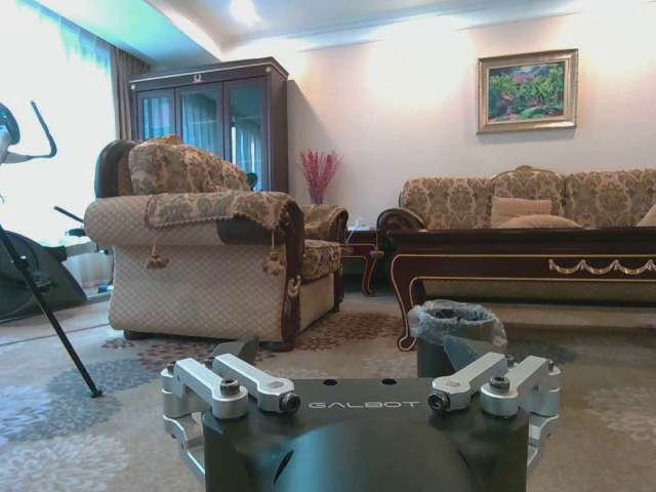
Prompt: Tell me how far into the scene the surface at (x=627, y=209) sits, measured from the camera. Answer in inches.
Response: The surface at (x=627, y=209) sits about 115.3 inches away.

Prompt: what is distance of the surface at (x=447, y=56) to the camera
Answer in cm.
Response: Somewhere near 356.0 centimetres.

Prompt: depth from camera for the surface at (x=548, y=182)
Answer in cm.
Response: It's about 315.1 centimetres away.

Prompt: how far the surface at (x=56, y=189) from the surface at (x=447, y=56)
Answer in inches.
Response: Roughly 139.8 inches in a straight line.

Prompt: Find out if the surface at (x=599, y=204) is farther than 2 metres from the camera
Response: Yes.

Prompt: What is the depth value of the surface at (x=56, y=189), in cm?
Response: I'd say 336.5 centimetres.

